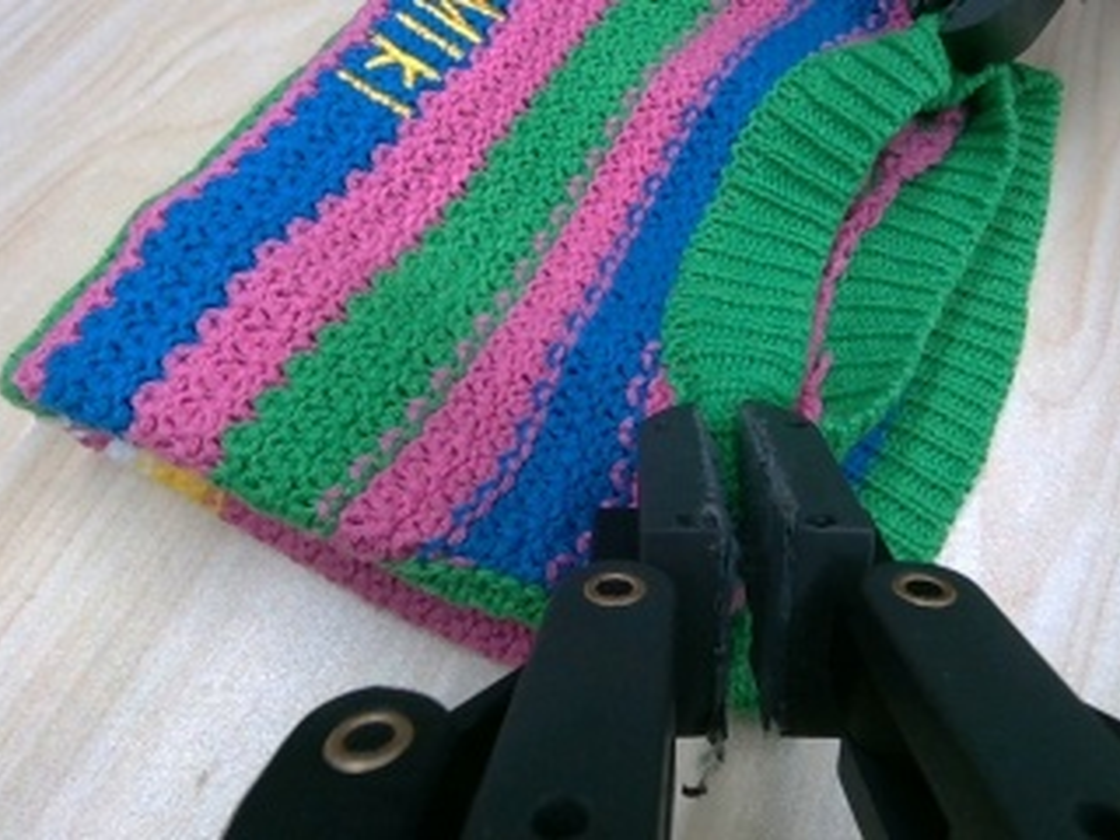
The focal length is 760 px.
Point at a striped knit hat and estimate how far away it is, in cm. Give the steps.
Position in the image: (575, 215)
Edges: (40, 330), (1020, 330)
Apparent size = 1020 - 40 = 980 px
Physical size ~ 13.6 cm
Depth = focal length * physical size / apparent size = 760 * 13.6 / 980 = 10.5 cm
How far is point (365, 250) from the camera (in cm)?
9.9
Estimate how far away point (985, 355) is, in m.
0.12
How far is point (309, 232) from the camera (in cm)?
9.7
